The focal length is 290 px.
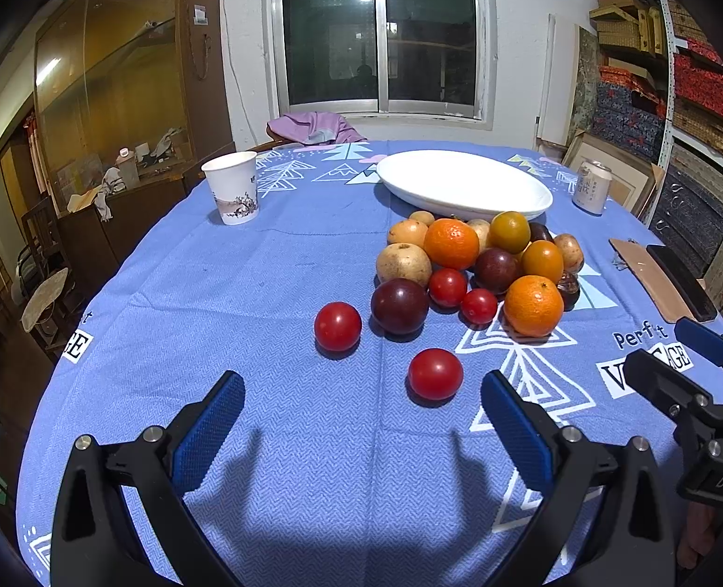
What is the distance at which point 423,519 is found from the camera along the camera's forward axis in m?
0.10

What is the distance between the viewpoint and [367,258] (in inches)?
10.71

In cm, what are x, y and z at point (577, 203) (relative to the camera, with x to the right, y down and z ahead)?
(38.3, -15.9, 38.6)

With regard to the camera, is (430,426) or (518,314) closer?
(430,426)

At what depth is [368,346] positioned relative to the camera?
0.633ft

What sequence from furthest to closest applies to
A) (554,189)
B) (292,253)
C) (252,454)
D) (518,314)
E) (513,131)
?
(513,131) → (554,189) → (292,253) → (518,314) → (252,454)

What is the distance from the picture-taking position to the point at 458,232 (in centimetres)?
21.2

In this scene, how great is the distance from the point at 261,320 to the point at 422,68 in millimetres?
1588

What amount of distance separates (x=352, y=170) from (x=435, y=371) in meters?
0.42

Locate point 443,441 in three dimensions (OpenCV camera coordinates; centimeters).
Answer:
(4.5, 8.1, 13.8)

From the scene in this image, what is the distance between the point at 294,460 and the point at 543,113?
1.79 meters

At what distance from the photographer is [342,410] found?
0.513 feet

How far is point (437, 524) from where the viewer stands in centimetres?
10.2

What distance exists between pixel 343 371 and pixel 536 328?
0.447 feet

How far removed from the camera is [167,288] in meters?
0.24

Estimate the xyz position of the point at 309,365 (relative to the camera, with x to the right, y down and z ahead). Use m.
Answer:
(-0.034, 0.047, 0.182)

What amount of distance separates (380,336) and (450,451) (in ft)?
0.30

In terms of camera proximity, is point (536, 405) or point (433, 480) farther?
point (433, 480)

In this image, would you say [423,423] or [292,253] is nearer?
[423,423]

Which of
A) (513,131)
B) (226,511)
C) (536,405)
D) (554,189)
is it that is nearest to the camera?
(536,405)

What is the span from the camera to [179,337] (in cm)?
19.6

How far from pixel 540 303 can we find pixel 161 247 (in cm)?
40.4

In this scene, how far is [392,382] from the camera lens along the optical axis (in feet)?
0.56
